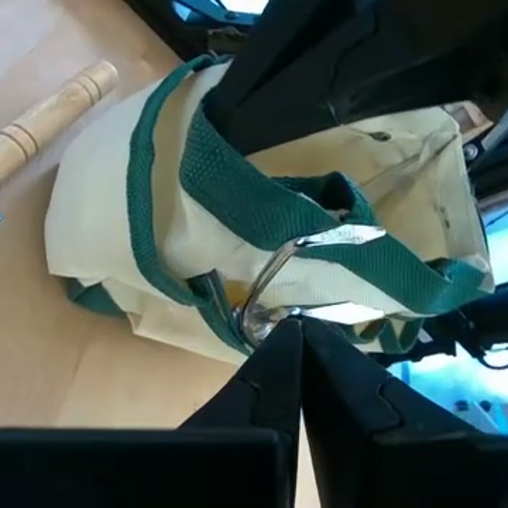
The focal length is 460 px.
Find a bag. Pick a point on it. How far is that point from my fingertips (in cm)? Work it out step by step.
Where the fingertips would meet: at (296, 338), depth ≈ 11.0 cm
Bag: at (172, 216), depth ≈ 13.4 cm
Ahead = object depth − fingertip depth = 13.4 − 11.0 = 2.4 cm
Right of the fingertips ≈ -3.4 cm
Down from the fingertips ≈ -3.1 cm
Straight-line distance = √(ahead² + right² + down²) = √(2.4² + (-3.4)² + (-3.1)²) = 5.2 cm
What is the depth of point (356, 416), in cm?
6.3
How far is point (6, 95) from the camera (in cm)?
21.8
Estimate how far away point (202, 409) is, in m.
0.065
